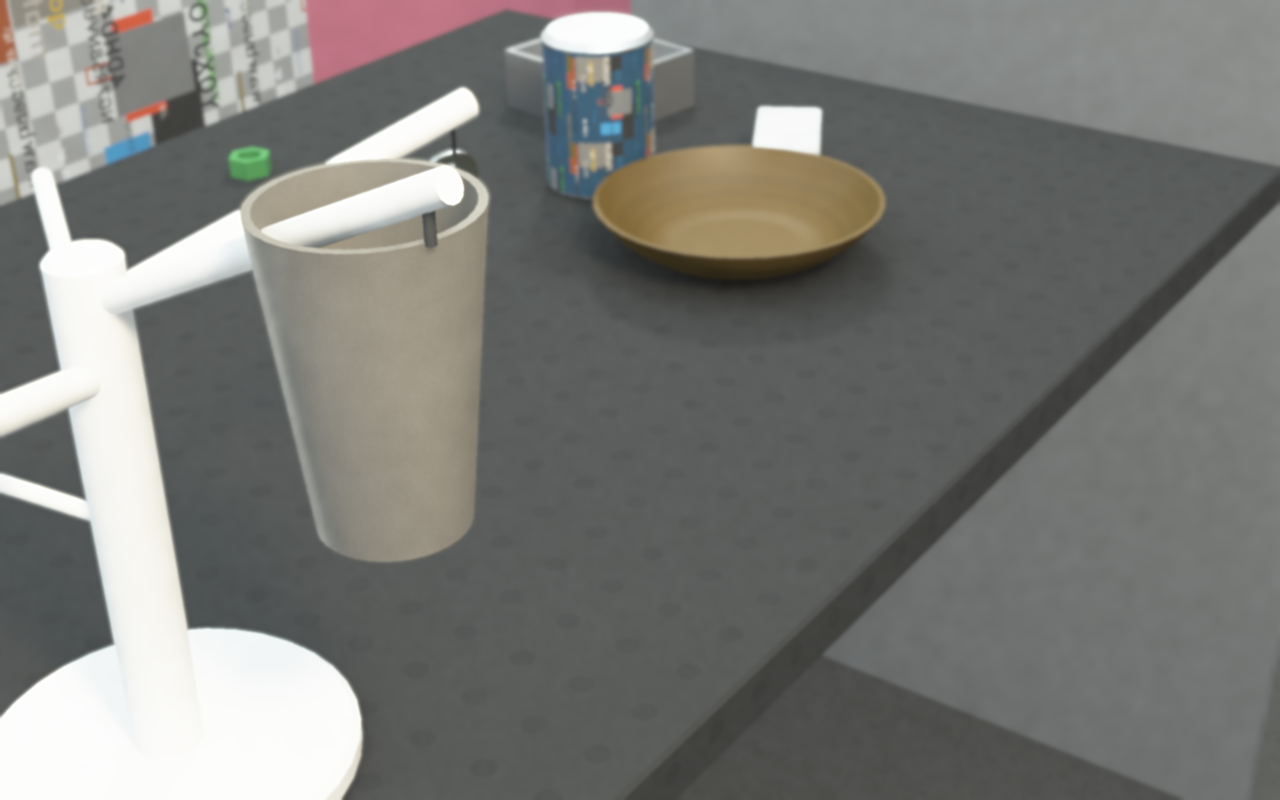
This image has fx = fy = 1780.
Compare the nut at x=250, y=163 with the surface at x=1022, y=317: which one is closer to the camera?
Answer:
The surface at x=1022, y=317
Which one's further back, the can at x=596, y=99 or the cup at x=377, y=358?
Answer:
The can
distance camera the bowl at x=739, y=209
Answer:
117.6 cm
